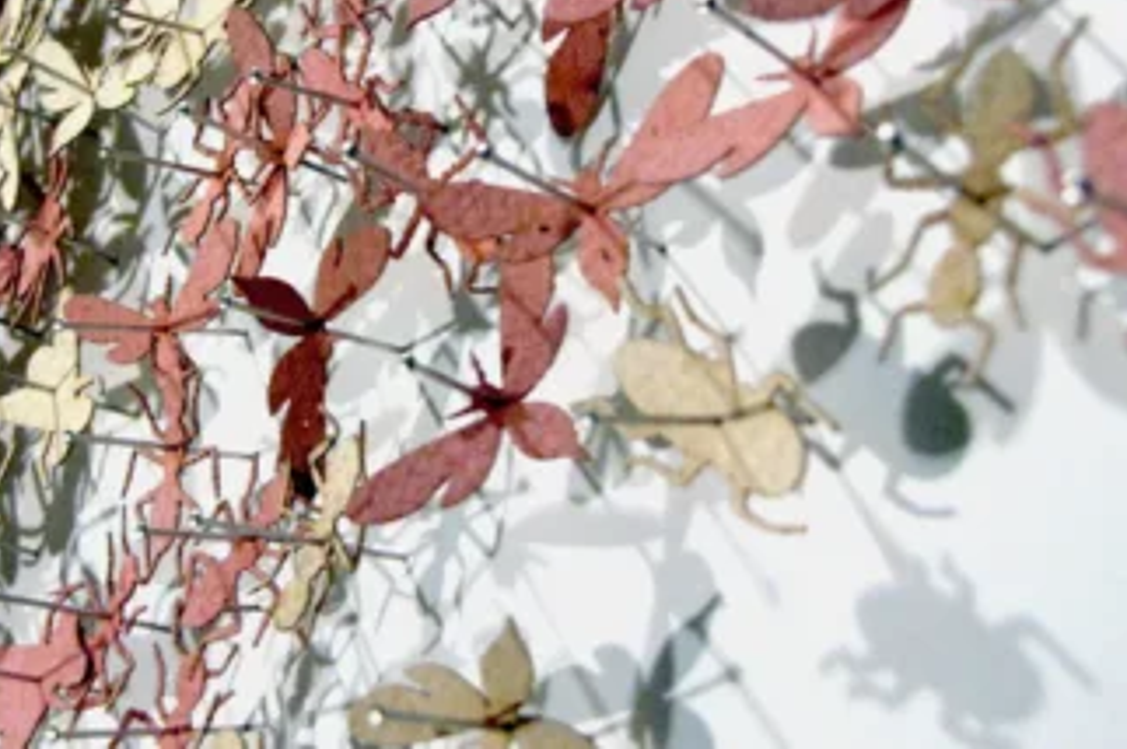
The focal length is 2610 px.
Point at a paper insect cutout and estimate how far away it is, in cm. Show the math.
Position in the image: (978, 194)
Edge pixels: (964, 376), (1013, 54)
Size in the image = sqrt((1013 - 964)^2 + (376 - 54)^2) = 326 px
True size: about 4.6 cm
Distance = focal length * true size / size in the image = 2610 * 4.6 / 326 = 36.8 cm
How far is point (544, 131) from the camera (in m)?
0.45
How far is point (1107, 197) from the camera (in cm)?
34.9
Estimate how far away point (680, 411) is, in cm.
40.3
